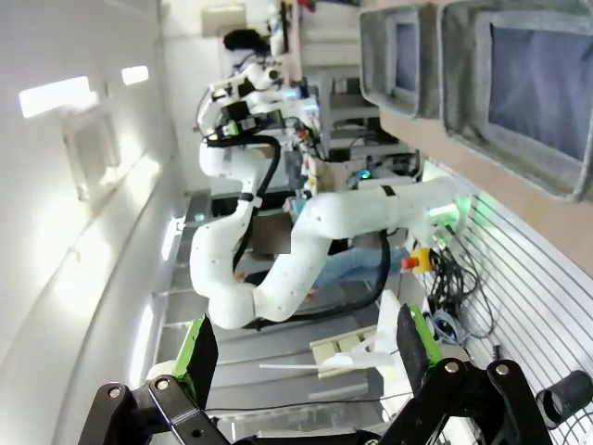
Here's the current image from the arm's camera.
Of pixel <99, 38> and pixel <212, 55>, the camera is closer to pixel <99, 38>.
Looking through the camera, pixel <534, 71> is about 0.3 meters away.
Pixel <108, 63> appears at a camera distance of 2.8 meters.
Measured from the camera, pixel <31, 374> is 1.3 meters away.
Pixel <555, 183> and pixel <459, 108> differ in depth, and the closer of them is pixel <555, 183>.
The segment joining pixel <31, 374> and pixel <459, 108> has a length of 2.1 meters.
